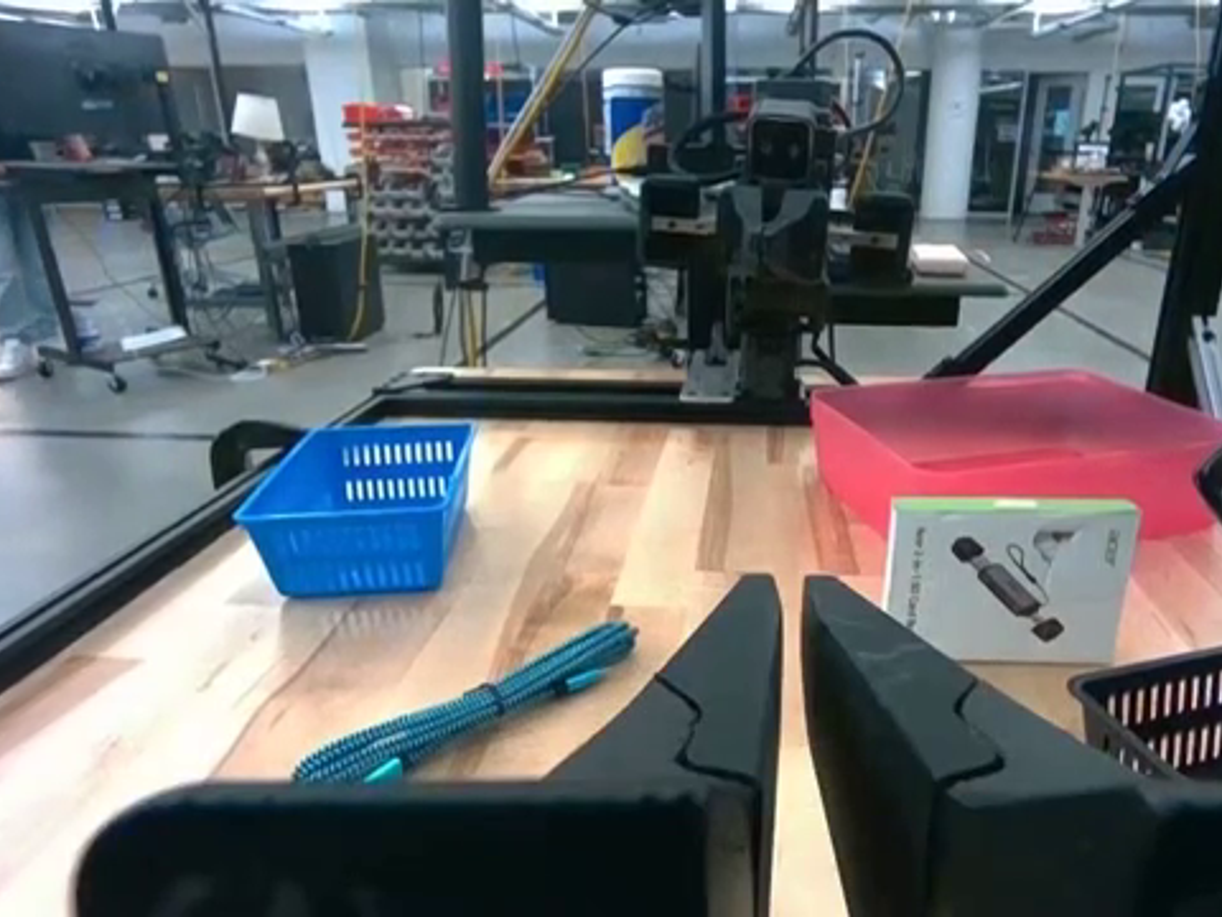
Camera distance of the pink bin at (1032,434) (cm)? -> 75.5 cm.
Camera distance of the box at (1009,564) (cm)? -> 44.0 cm.
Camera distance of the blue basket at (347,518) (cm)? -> 52.5 cm.
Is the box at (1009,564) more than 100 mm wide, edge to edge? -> Yes.
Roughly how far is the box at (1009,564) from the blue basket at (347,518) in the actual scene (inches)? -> 15.8 in.
